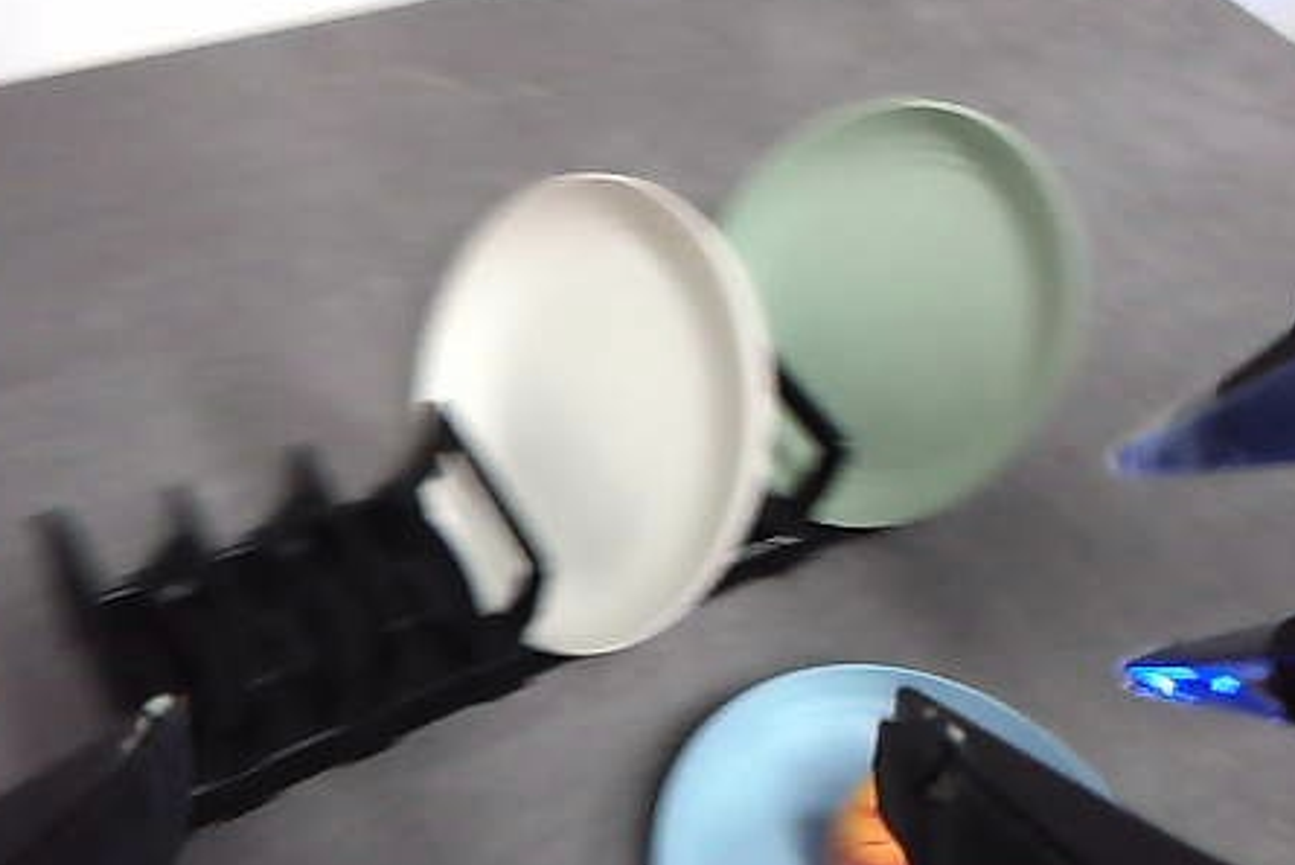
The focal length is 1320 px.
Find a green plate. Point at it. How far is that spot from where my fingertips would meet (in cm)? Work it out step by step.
Where the fingertips would meet: pixel (539, 737), depth ≈ 13.3 cm
Green plate: pixel (903, 234), depth ≈ 62.3 cm
Forward = object depth − fingertip depth = 62.3 − 13.3 = 49.0 cm
Right of the fingertips ≈ 17.1 cm
Down from the fingertips ≈ -13.8 cm
Straight-line distance = √(forward² + right² + down²) = √(49.0² + 17.1² + (-13.8)²) = 53.7 cm
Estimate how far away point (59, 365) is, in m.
0.67
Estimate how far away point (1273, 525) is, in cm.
67.7
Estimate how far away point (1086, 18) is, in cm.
97.2
